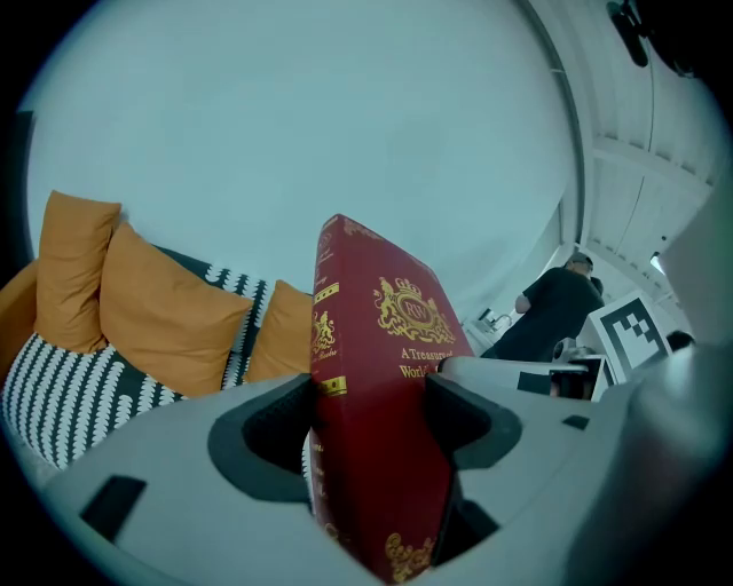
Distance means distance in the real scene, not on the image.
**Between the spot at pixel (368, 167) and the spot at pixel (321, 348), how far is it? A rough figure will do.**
0.58 m

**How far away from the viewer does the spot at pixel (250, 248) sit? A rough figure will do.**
0.49 m

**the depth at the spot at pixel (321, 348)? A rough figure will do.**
0.09 m

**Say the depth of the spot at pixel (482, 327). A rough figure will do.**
1.24 m

